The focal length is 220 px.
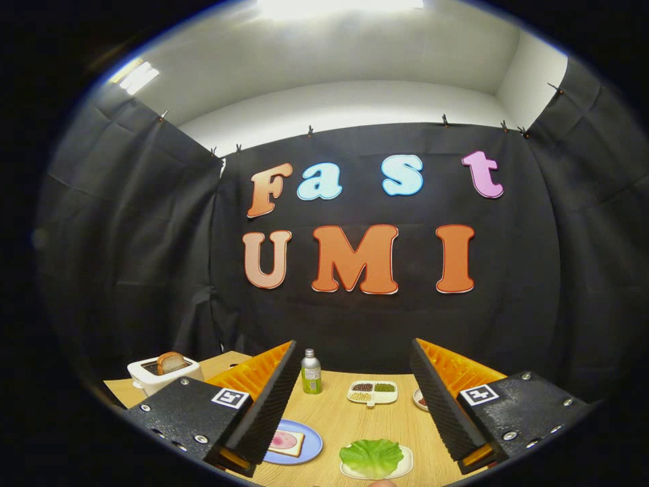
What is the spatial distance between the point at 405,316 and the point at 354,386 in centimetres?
37.3

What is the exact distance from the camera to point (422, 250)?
82.2 cm

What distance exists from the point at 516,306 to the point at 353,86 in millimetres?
2143

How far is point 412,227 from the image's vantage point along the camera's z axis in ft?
2.813

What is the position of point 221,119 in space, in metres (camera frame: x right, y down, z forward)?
(-1.199, -1.559, 1.883)

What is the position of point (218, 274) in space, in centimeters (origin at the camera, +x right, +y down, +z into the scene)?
(-64.0, 20.4, 120.4)

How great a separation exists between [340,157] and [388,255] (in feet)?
2.084

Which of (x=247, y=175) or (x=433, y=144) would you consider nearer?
(x=433, y=144)

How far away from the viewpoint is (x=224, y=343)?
1.109 meters

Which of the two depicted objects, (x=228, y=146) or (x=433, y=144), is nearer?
(x=433, y=144)

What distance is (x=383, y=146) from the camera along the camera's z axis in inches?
39.91

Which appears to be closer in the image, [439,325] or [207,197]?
[439,325]

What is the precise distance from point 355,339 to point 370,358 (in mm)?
115

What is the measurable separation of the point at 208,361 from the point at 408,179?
1293 mm

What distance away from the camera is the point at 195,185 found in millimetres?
1218

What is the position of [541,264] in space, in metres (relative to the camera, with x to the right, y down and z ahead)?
(0.930, 0.095, 0.612)

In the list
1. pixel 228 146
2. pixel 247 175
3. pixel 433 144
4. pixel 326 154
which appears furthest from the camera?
pixel 228 146

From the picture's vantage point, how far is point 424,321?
0.758 m

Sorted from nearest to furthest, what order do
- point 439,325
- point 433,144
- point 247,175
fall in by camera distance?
point 439,325
point 433,144
point 247,175

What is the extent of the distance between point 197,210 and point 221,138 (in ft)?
3.386

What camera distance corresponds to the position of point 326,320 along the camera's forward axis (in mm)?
901

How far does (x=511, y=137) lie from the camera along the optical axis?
78.0cm

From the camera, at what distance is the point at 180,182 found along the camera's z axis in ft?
3.656
